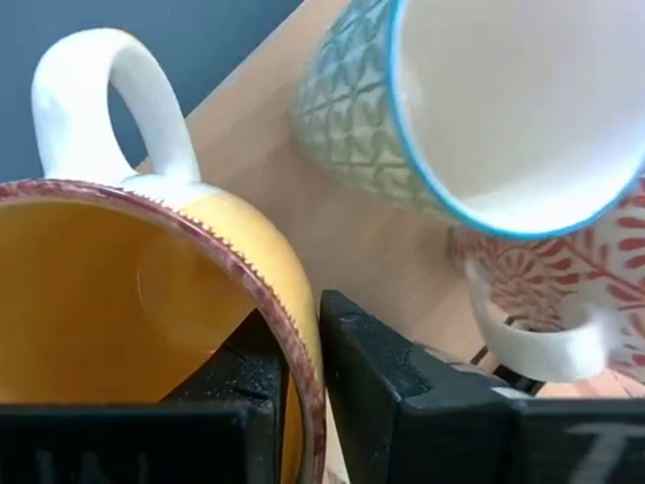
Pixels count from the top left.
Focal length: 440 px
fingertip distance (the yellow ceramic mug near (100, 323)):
7.2 cm.
